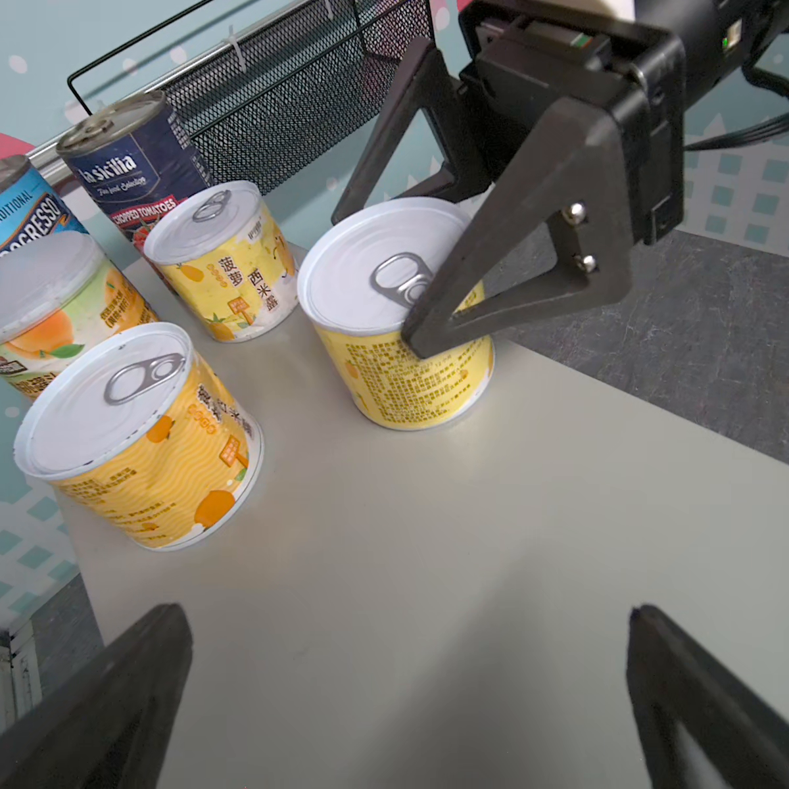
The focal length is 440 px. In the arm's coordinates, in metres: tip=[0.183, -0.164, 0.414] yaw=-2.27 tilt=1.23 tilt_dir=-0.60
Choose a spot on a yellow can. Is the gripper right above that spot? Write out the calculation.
Yellow can: pixel (405, 382)
Spot straight below the gripper: (453, 692)
Error right in the picture ≈ -0.003 m
Error up in the picture ≈ 0.093 m
Picture right, in the arm's axes = (cos(yaw), sin(yaw)) = (cos(-2.27), sin(-2.27)) = (-0.644, -0.765)
Picture up, in the arm's axes = (-sin(yaw), cos(yaw)) = (0.765, -0.644)
Move = error right × picture right + error up × picture up = -0.003 × (-0.644, -0.765) + 0.093 × (0.765, -0.644) = (0.073, -0.058) m
New position = tip + move = (0.183, -0.164) + (0.073, -0.058) = (0.256, -0.222) m
Length of the move = √(0.073² + (-0.058)²) = 0.093 m
Lined up (within 0.02 m)? 0.093 ≥ 0.02, so no
